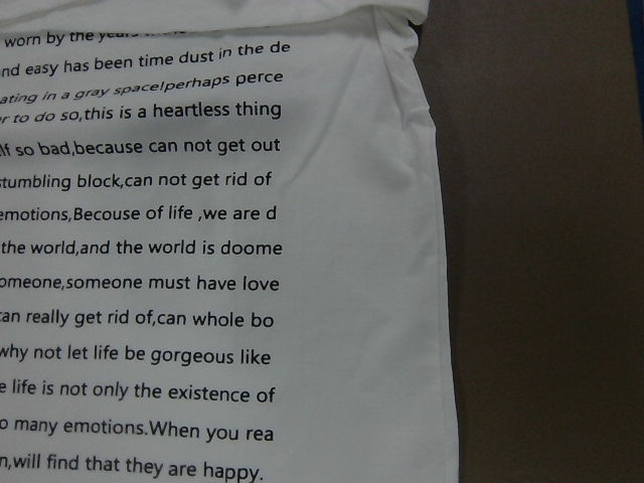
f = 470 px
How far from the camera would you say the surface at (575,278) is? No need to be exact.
0.27 m
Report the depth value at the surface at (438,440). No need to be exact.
0.27 m
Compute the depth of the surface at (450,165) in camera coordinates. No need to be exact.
0.29 m
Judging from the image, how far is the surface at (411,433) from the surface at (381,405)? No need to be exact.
0.02 m
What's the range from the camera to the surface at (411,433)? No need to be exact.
0.27 m
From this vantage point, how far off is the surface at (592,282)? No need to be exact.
0.27 m
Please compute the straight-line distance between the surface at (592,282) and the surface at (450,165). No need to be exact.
0.11 m
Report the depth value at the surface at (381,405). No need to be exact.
0.27 m
